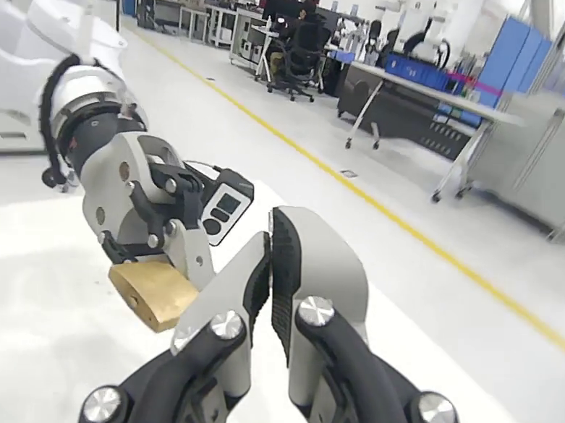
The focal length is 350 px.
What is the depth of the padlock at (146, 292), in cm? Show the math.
Physical size ≈ 3.2 cm
Opposite edges: (131, 308), (172, 267)
Size in pixels = √((172 − 131)² + (308 − 267)²) = 58 px
Distance = focal length × physical size / size in pixels = 350 × 3.2 / 58 = 19.3 cm
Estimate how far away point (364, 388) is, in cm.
6.8
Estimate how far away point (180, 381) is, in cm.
7.2
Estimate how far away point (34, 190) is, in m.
1.832
